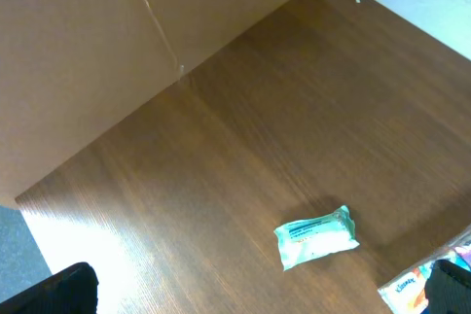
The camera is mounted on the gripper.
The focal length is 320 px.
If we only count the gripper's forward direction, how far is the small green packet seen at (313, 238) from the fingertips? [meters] about 0.290 meters
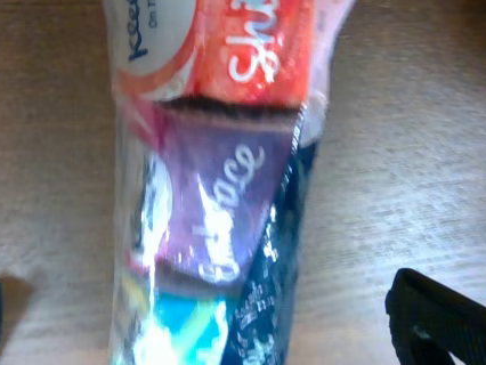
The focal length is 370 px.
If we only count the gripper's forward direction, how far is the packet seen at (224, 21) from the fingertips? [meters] about 0.019 meters
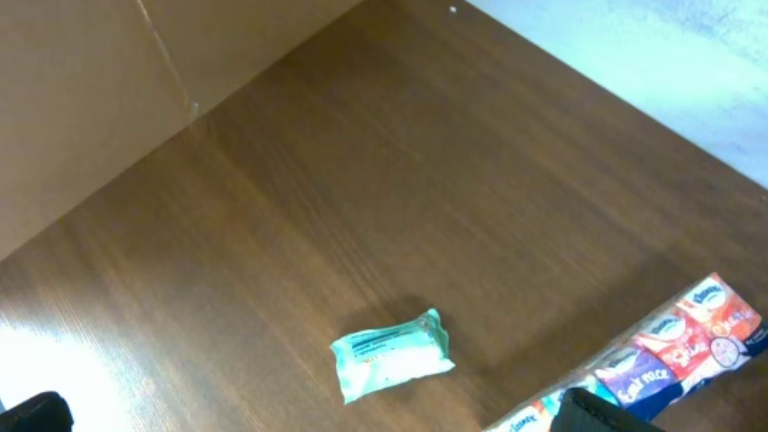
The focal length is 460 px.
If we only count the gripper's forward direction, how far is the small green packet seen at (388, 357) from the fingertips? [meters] about 0.290 meters
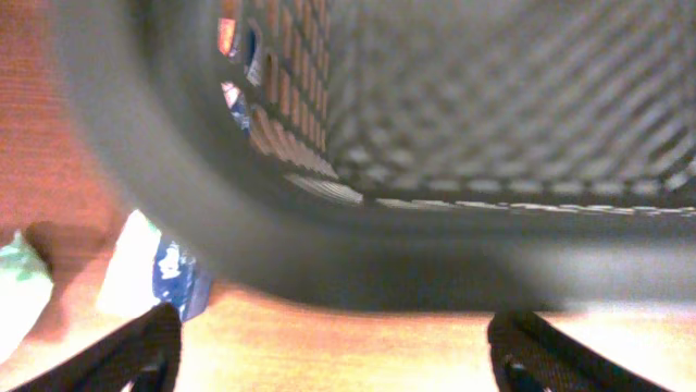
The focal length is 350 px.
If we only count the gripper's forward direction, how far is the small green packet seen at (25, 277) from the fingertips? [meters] about 0.174 meters
